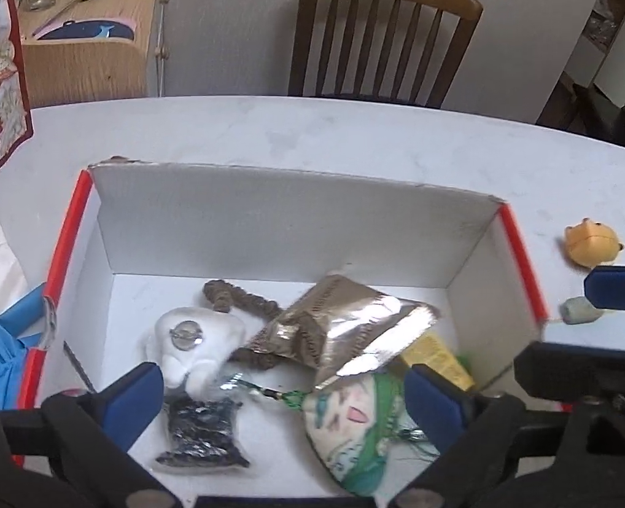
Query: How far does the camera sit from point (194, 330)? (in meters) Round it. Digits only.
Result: 0.23
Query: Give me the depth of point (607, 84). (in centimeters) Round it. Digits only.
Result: 204
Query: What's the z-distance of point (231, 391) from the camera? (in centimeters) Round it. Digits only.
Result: 24
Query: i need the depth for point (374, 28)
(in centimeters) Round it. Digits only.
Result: 94
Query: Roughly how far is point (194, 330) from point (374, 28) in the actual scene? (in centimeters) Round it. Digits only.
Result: 92
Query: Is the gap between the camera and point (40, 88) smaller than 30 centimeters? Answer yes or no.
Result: no
